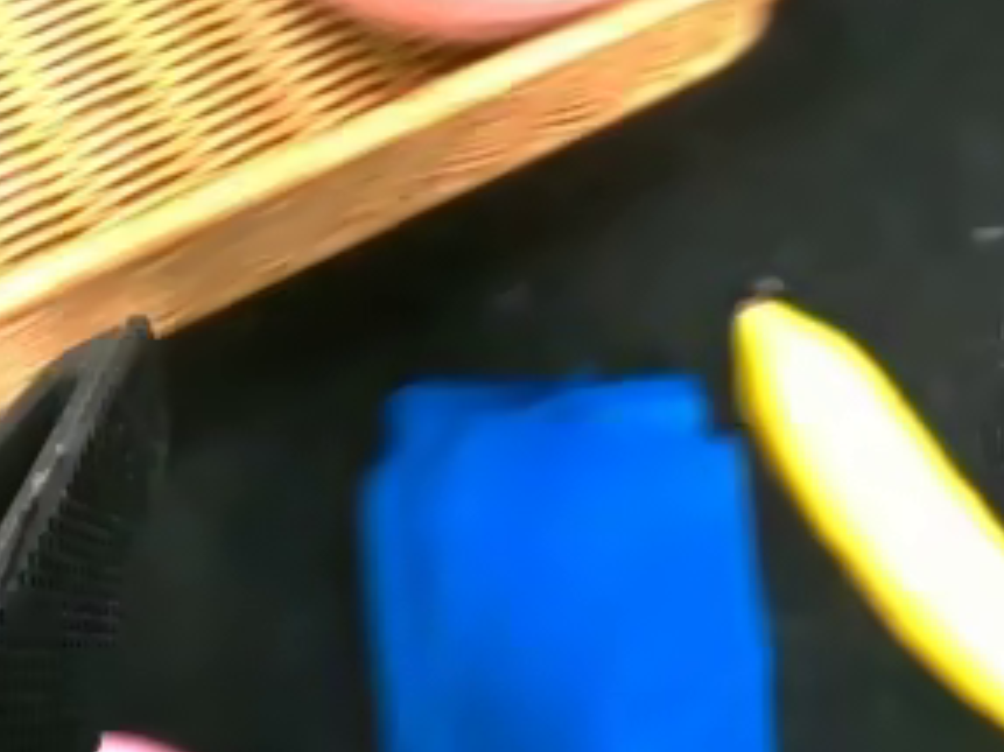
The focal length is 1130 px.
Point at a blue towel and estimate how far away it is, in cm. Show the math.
Pixel: (571, 669)
Endpoints: (380, 691), (772, 675)
Size in pixels = sqrt((772 - 380)**2 + (691 - 675)**2) = 392 px
Actual size ~ 9.4 cm
Depth = focal length * actual size / size in pixels = 1130 * 9.4 / 392 = 27.1 cm
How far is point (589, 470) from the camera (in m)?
0.260
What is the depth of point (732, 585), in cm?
27.3
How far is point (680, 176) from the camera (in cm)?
32.7
